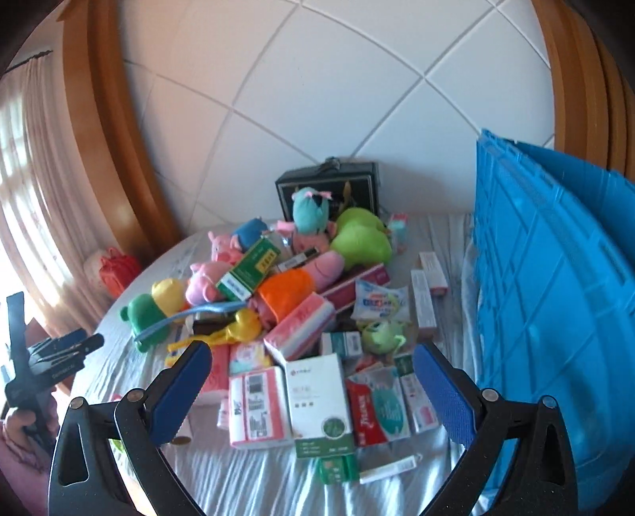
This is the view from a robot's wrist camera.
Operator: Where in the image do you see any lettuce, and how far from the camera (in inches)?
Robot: I can't spot any lettuce.
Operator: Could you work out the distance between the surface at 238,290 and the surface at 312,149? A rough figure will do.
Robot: 21 inches
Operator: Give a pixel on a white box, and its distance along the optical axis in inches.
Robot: 318,393, 11 inches
